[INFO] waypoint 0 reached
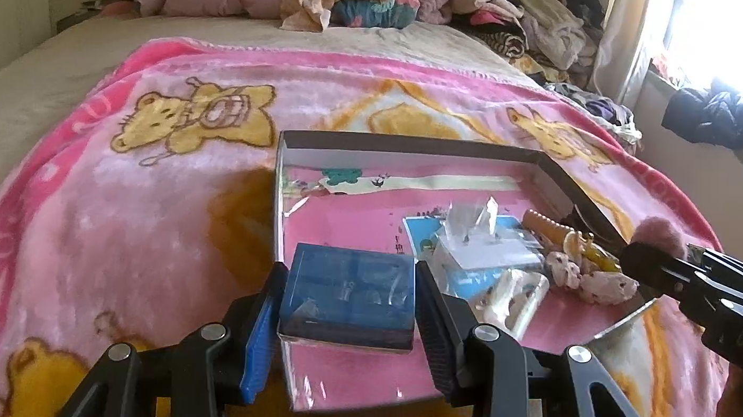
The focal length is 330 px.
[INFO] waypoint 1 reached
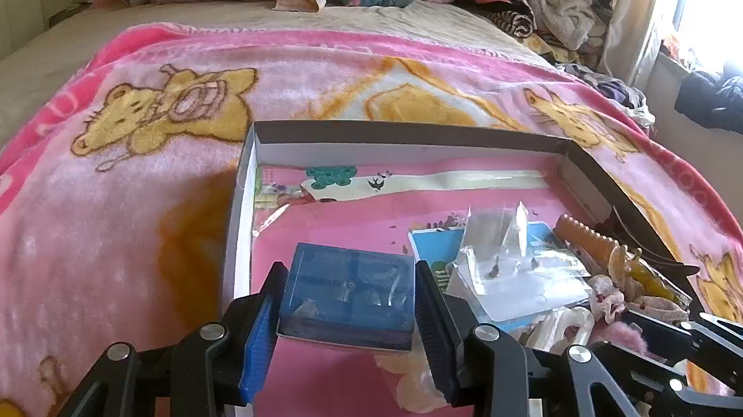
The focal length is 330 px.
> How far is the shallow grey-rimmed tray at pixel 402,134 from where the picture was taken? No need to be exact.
approximately 24 centimeters
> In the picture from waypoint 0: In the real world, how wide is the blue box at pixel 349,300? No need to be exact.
approximately 4 centimeters
